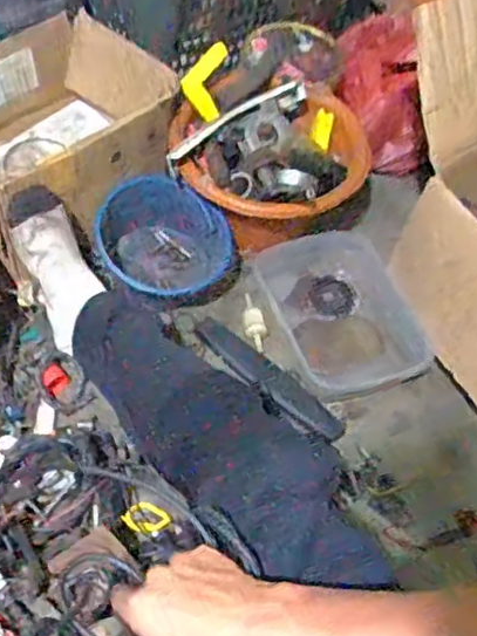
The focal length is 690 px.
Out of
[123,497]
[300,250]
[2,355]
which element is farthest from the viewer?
[300,250]

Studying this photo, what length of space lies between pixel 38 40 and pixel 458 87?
21.46 inches

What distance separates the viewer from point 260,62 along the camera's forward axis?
1.057 m

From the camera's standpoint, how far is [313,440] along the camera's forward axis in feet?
2.895

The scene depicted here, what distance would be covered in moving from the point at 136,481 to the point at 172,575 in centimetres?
36.9

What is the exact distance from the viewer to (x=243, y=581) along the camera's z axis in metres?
0.446

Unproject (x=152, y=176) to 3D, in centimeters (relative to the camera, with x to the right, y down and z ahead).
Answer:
(-12.7, -19.3, 101.1)

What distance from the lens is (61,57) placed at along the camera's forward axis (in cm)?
100.1

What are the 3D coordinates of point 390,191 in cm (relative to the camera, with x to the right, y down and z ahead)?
(23.1, -18.7, 117.2)

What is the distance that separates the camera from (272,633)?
1.367ft

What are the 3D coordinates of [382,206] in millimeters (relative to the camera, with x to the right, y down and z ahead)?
(220, -165, 1174)

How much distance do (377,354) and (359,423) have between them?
109 mm

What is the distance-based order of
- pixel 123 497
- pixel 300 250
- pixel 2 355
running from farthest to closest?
pixel 300 250, pixel 2 355, pixel 123 497

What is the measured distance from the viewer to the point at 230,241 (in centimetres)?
97.9

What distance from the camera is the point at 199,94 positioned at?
973 mm

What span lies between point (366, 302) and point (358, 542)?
345 mm

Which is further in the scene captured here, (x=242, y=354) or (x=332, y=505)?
(x=242, y=354)

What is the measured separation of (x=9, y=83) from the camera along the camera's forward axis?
0.971 metres

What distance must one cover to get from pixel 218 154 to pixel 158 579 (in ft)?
2.064

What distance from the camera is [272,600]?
43.2 centimetres

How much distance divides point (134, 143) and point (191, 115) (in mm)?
86

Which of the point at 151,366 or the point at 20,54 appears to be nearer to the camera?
the point at 151,366

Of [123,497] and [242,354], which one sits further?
[242,354]
